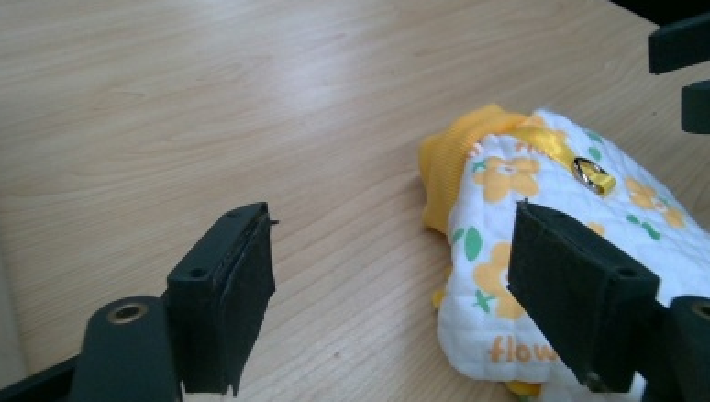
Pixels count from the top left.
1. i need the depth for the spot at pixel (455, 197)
19.2 cm
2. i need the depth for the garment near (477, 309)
13.7 cm
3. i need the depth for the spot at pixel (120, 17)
32.4 cm
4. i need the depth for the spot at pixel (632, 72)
35.5 cm
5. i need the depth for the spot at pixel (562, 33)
38.5 cm
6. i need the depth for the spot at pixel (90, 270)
19.0 cm
